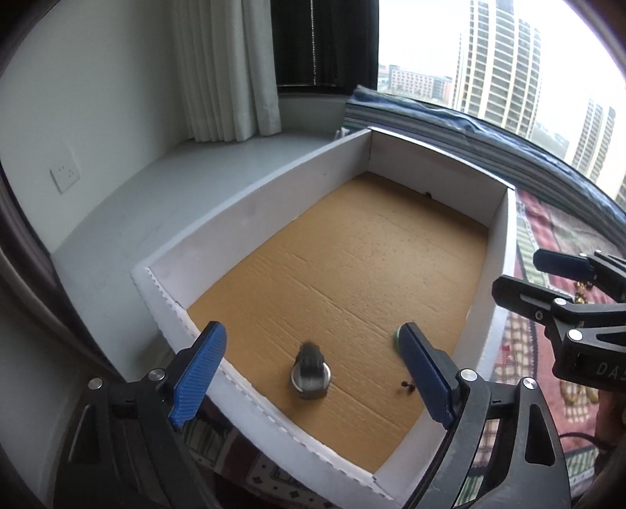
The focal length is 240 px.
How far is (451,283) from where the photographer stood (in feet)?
0.980

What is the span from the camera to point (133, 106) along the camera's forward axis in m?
0.505

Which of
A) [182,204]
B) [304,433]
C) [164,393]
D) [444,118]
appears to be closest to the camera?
[164,393]

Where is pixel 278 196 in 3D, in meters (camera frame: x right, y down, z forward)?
(-0.046, -0.089, 0.330)

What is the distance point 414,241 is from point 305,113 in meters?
0.569

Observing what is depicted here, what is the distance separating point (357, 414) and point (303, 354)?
9.1 centimetres

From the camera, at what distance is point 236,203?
0.904 ft

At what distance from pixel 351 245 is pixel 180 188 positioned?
0.443 m

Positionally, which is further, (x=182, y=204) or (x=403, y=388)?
(x=182, y=204)

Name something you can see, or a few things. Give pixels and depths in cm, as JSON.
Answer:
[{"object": "white box", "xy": [250, 212], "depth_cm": 30.3}, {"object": "grey sill", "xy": [157, 196], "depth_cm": 50.3}, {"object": "dark strap", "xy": [311, 372], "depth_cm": 19.6}]

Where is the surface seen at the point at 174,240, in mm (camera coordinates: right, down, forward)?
(-148, -21, 233)

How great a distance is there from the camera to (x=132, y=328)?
27.0 cm

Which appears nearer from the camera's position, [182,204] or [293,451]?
[293,451]

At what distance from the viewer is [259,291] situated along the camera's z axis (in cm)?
30.3

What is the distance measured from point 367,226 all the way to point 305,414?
0.286 meters

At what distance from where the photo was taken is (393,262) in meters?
0.328

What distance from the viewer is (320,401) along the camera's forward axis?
213 mm

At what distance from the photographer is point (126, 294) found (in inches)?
12.18
